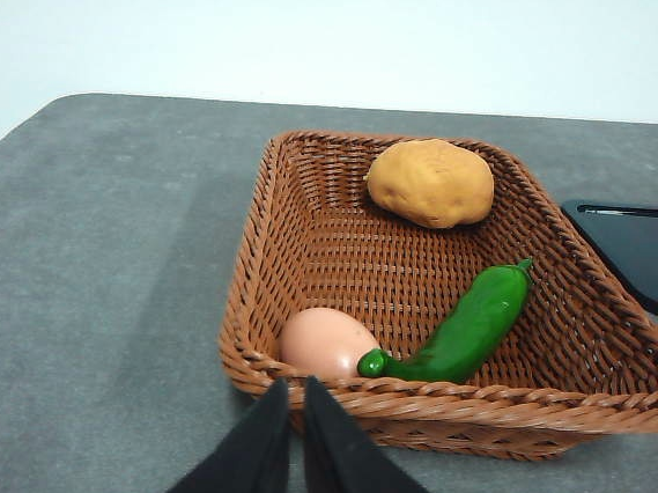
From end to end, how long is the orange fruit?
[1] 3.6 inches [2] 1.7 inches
1
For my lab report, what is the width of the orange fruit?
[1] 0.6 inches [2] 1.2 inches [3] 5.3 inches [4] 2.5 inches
4
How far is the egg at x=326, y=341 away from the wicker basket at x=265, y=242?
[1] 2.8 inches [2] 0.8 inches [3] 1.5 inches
1
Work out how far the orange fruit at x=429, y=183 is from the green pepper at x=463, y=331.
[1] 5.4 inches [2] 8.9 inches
1
